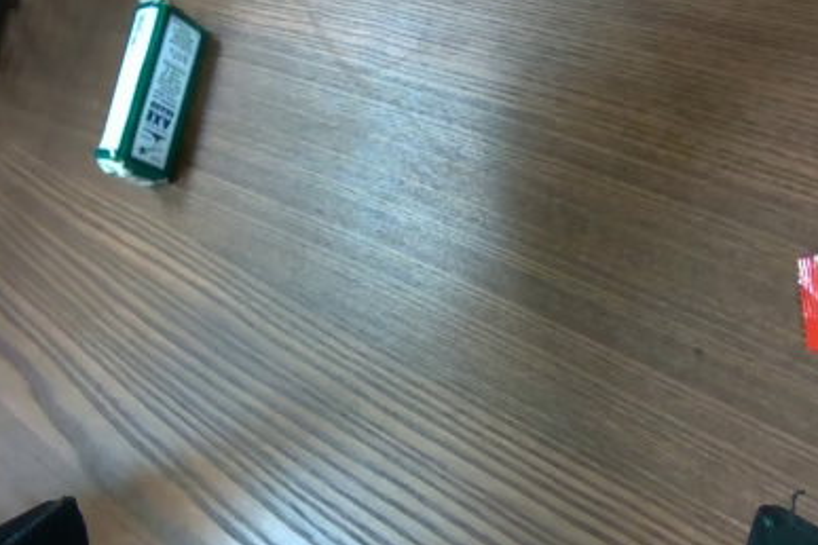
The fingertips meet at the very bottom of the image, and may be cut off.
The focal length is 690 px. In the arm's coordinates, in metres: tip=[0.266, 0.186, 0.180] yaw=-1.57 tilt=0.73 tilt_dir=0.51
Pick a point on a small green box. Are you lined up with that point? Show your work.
Small green box: at (163, 53)
Where the gripper would land if lowered straight down: (613, 459)
Error right in the image ≈ -0.228 m
Error up in the image ≈ 0.213 m
Image right, in the arm's axes = (cos(yaw), sin(yaw)) = (cos(-1.57), sin(-1.57)) = (0.001, -1.000)
Image up, in the arm's axes = (-sin(yaw), cos(yaw)) = (1.000, 0.001)
Move = error right × image right + error up × image up = -0.228 × (0.001, -1.000) + 0.213 × (1.000, 0.001) = (0.213, 0.228) m
Goal = tip + move = (0.266, 0.186) + (0.213, 0.228) = (0.479, 0.414) m
Distance to move = √(0.213² + 0.228²) = 0.312 m
Lined up (within 0.02 m)? 0.312 ≥ 0.02, so no
